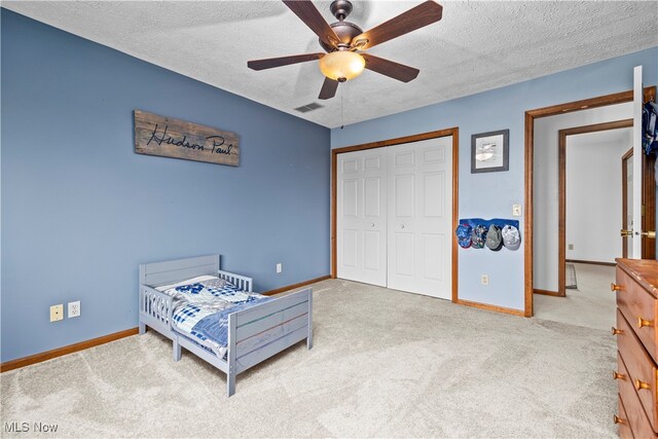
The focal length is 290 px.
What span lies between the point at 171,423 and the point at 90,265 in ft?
4.96

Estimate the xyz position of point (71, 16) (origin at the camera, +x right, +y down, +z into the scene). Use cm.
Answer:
(-178, -140, 203)

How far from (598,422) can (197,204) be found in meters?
3.33

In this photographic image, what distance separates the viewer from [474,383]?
1.86 metres

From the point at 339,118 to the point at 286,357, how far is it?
323cm

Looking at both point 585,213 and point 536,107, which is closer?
point 536,107

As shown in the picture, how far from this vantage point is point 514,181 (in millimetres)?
3104

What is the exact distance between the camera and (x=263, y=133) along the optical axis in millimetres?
3648

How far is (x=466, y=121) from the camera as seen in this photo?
11.2 feet

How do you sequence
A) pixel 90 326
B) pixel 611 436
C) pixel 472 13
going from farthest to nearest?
pixel 90 326 → pixel 472 13 → pixel 611 436

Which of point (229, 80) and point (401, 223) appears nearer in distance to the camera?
point (229, 80)

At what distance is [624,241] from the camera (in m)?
5.23

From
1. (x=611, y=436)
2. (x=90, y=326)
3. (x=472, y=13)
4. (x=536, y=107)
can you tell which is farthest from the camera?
(x=536, y=107)

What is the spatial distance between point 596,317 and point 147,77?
194 inches

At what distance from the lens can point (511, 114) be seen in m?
3.12

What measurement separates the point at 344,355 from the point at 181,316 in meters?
1.23

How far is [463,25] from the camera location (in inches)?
82.8

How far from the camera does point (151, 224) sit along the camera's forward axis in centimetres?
266

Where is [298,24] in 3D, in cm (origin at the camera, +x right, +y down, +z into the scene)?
(-22, -139, 209)

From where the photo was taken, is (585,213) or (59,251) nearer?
(59,251)

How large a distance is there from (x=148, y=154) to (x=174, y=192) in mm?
398

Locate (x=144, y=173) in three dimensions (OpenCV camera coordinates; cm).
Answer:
(-164, -41, 261)

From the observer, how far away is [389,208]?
13.5ft
